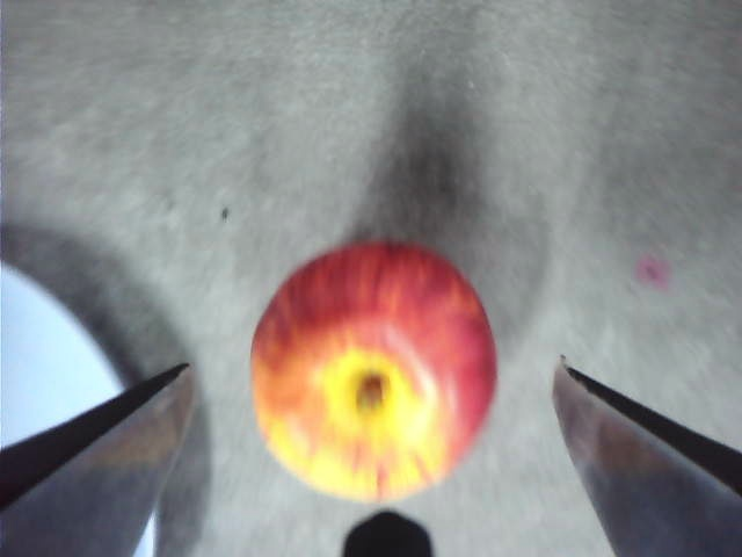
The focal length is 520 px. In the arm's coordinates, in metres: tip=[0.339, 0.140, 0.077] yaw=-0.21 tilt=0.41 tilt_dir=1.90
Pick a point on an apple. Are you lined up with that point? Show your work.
Apple: pixel (375, 366)
Spot straight below the gripper: (384, 373)
Gap right in the image ≈ -0.002 m
Gap up in the image ≈ 0.002 m
Image right, in the arm's axes = (cos(yaw), sin(yaw)) = (cos(-0.21), sin(-0.21)) = (0.978, -0.208)
Image up, in the arm's axes = (-sin(yaw), cos(yaw)) = (0.208, 0.978)
Move = gap right × image right + gap up × image up = -0.002 × (0.978, -0.208) + 0.002 × (0.208, 0.978) = (-0.002, 0.002) m
Target = tip + move = (0.339, 0.140) + (-0.002, 0.002) = (0.337, 0.142) m
Distance to move = √((-0.002)² + 0.002²) = 0.003 m
Lined up (within 0.02 m)? 0.003 < 0.02, so yes
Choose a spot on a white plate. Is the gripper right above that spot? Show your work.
White plate: pixel (42, 380)
Spot straight below the gripper: (384, 373)
Gap right in the image ≈ -0.167 m
Gap up in the image ≈ -0.025 m
Image right, in the arm's axes = (cos(yaw), sin(yaw)) = (cos(-0.21), sin(-0.21)) = (0.978, -0.208)
Image up, in the arm's axes = (-sin(yaw), cos(yaw)) = (0.208, 0.978)
Move = gap right × image right + gap up × image up = -0.167 × (0.978, -0.208) + (-0.025) × (0.208, 0.978) = (-0.169, 0.010) m
Target = tip + move = (0.339, 0.140) + (-0.169, 0.010) = (0.170, 0.150) m
Distance to move = √((-0.169)² + 0.010²) = 0.169 m
Lined up (within 0.02 m)? 0.169 ≥ 0.02, so no
